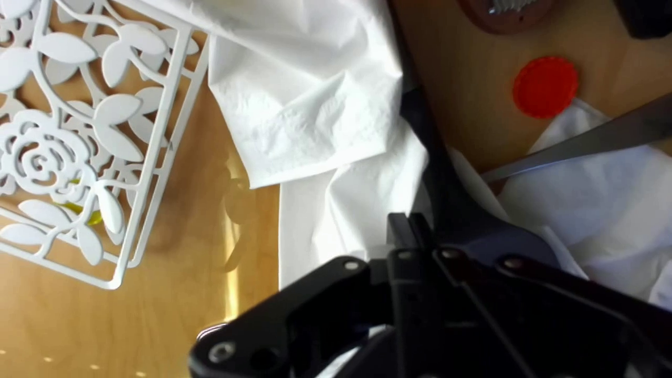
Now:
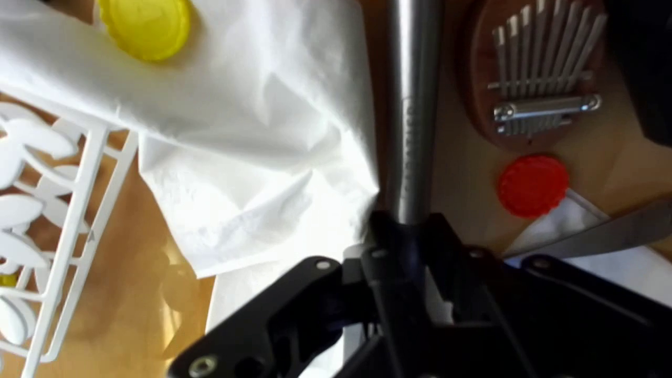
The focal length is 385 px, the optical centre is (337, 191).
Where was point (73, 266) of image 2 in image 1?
[156, 176]
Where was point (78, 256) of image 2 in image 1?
[160, 167]
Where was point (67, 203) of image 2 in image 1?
[153, 118]
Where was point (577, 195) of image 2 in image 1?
[588, 95]
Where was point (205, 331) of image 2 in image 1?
[260, 242]
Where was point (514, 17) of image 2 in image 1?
out of view
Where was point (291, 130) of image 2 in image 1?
[332, 30]
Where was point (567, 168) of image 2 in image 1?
[576, 69]
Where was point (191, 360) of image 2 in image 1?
on the gripper
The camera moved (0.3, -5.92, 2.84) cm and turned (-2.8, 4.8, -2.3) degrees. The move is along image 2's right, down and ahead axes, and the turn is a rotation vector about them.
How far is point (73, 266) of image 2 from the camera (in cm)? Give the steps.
Match in image 1: (156, 176)
Lens distortion: small
Corrected for the turn = (156, 176) rotated by (2.8, -4.8, 2.3) degrees = (115, 148)
Parallax in y = 148 - 266 = -118 px
Pixels from centre = 148 - 191 = -43 px
Depth = (focal length * move down - pixels from centre * move ahead) / parallax = (385 * (-5.92) - (-43) * 2.84) / (-118) = (-2279.2 - (-122.12)) / (-118) = -2157.08 / (-118) = 18.3 cm
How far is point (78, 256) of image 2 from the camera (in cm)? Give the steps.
Match in image 1: (160, 167)
Lens distortion: small
Corrected for the turn = (160, 167) rotated by (2.8, -4.8, 2.3) degrees = (120, 138)
Parallax in y = 138 - 256 = -118 px
Pixels from centre = 138 - 191 = -53 px
Depth = (focal length * move down - pixels from centre * move ahead) / parallax = (385 * (-5.92) - (-53) * 2.84) / (-118) = (-2279.2 - (-150.52)) / (-118) = -2128.68 / (-118) = 18.0 cm
